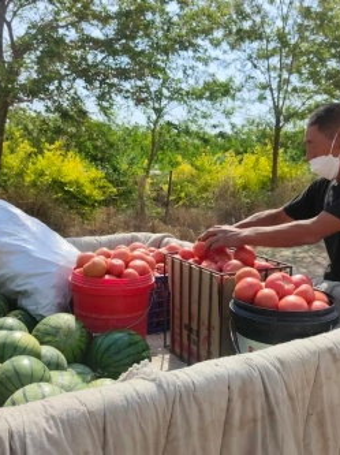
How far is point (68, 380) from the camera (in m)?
2.820
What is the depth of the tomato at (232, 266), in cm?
330.1
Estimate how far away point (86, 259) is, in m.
3.858
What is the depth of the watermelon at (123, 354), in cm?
330.9
